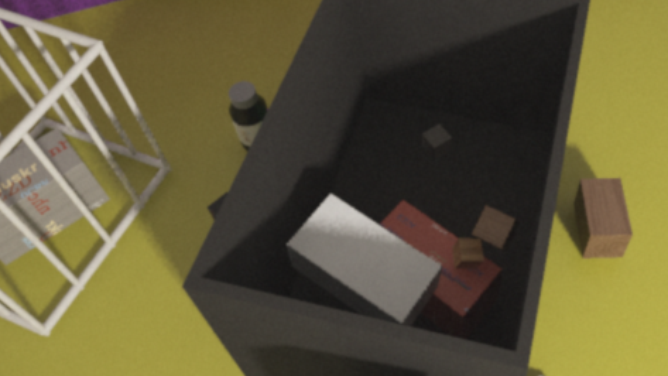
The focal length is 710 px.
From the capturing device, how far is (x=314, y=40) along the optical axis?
682mm

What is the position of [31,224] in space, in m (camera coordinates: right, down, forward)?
(-0.324, 0.037, 0.833)

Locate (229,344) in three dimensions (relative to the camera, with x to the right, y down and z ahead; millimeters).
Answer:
(-88, 135, 652)

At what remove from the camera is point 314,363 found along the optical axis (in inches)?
24.70

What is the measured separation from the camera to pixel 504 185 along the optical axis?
0.817 m

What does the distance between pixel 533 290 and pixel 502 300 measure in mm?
233

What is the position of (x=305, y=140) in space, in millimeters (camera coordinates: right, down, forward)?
(-27, -48, 722)

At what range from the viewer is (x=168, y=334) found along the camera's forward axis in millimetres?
781

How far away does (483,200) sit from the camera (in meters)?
0.811

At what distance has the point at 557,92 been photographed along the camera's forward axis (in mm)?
784

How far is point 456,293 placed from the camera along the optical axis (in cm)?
67.8

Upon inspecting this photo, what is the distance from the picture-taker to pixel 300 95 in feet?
2.225

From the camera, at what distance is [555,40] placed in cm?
71.8
